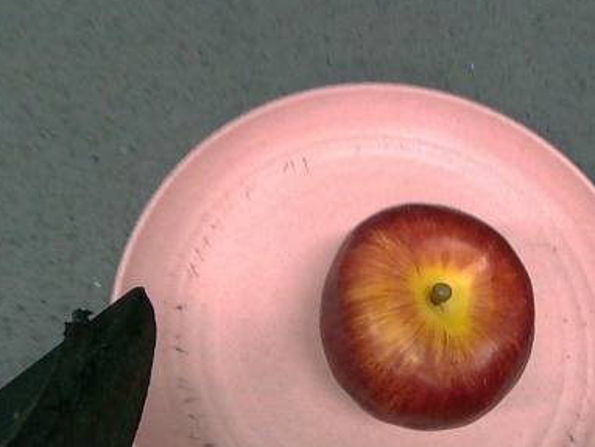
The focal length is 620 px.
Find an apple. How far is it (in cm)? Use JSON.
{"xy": [429, 293], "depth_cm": 20.4}
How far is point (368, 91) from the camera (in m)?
0.30
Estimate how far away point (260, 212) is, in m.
0.29
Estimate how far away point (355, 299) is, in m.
0.20
